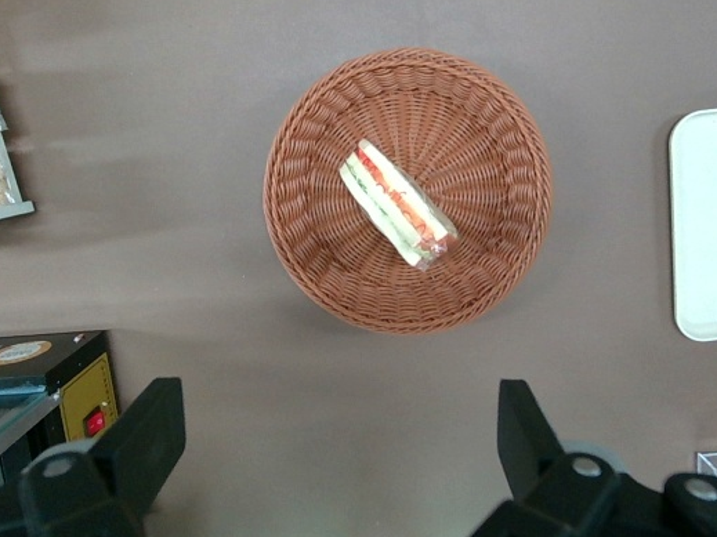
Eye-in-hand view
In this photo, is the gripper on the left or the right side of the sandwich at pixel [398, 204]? left
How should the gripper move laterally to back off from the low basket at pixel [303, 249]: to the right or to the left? right
